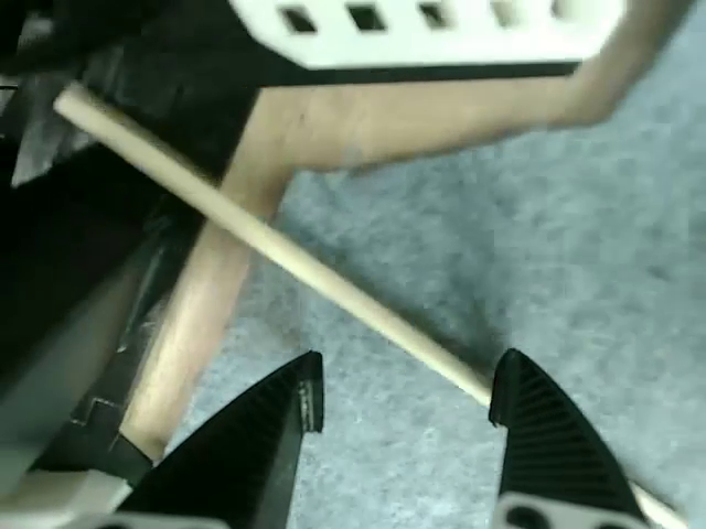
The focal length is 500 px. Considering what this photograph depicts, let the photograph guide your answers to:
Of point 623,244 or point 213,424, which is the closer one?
point 213,424

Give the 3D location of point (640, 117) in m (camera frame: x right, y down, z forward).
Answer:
(0.058, -0.031, 0.106)

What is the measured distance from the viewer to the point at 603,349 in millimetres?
136

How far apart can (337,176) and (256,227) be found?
2.1 centimetres

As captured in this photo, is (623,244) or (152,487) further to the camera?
(623,244)

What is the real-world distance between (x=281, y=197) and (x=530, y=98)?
0.189 feet

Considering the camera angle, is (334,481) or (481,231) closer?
(481,231)

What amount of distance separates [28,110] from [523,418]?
0.397 ft

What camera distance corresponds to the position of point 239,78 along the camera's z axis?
0.10m

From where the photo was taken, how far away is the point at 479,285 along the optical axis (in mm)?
126

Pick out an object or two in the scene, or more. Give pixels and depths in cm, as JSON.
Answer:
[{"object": "single chopstick", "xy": [331, 281], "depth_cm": 11.9}]

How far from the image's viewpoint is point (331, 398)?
14.2 centimetres

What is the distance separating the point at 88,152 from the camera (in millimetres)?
110

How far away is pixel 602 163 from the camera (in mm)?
111

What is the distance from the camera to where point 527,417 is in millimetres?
98

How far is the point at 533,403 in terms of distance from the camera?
0.331ft

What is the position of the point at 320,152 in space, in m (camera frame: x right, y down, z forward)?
(-0.010, -0.025, 0.109)

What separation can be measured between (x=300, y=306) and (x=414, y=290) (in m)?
0.03
